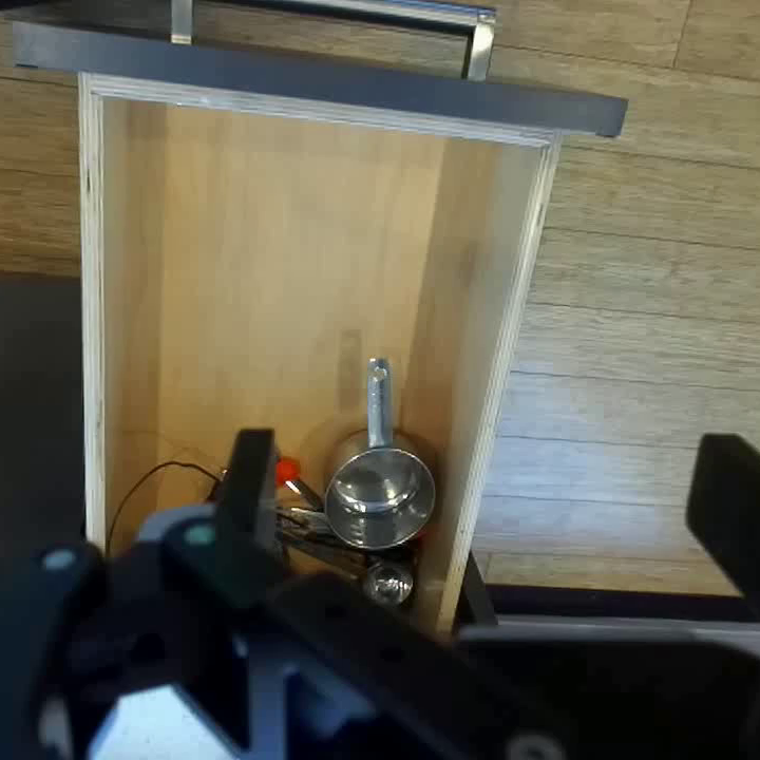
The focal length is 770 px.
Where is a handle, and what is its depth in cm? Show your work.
Location: (378, 367)
Endpoints: (380, 358), (380, 447)
Apparent size = 447 - 358 = 89 px
Actual size ~ 6.5 cm
Distance from the camera = focal length * actual size / apparent size = 770 * 6.5 / 89 = 56.2 cm
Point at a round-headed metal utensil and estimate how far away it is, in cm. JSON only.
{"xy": [382, 487], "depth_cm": 57.7}
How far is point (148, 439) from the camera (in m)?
0.596
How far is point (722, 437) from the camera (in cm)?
15.3
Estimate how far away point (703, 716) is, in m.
0.084
